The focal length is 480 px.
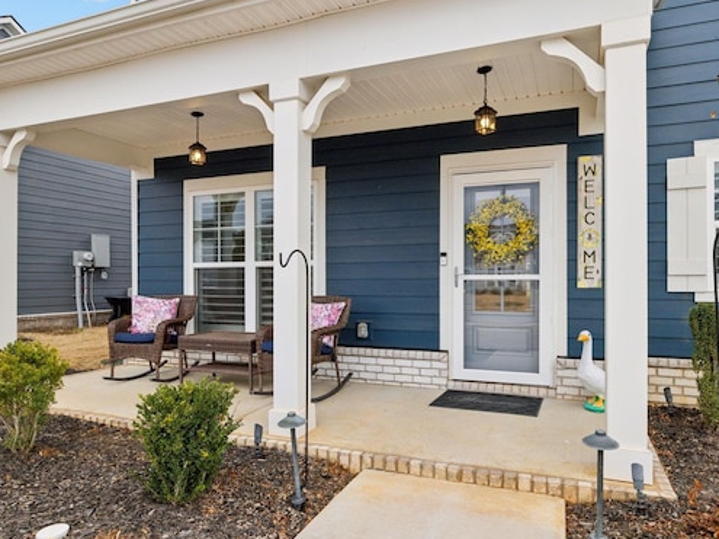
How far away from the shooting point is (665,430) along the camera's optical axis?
10.5 ft

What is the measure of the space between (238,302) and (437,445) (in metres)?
3.27

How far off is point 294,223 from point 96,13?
80.1 inches

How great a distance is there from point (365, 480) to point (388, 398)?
1.45 metres

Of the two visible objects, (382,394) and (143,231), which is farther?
(143,231)

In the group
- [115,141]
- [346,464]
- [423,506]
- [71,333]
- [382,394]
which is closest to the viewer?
[423,506]

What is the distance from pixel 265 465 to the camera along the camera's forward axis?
2891 mm

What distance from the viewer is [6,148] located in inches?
183

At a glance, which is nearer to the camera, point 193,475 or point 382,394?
point 193,475

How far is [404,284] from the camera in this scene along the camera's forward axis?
4626mm

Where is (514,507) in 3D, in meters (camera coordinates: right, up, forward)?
(0.78, -1.19, 2.30)

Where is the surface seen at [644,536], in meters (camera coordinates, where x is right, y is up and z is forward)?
(1.25, -1.18, 1.98)

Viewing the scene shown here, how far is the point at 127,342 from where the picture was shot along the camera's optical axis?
4.95 meters

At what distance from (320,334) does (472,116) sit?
239 cm

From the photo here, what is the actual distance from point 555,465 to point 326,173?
353 cm

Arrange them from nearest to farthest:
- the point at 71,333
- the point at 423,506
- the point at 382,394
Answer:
the point at 423,506 < the point at 382,394 < the point at 71,333

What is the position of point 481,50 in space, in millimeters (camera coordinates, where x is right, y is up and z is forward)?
(724, 1292, 2811)

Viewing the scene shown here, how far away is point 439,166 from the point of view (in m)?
4.49

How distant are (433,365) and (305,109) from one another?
2.53 m

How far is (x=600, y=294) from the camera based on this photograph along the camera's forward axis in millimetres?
3878

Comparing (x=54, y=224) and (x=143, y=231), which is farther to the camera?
(x=54, y=224)

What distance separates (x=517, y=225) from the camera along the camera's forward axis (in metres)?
4.23

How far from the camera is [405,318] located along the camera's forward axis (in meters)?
4.62
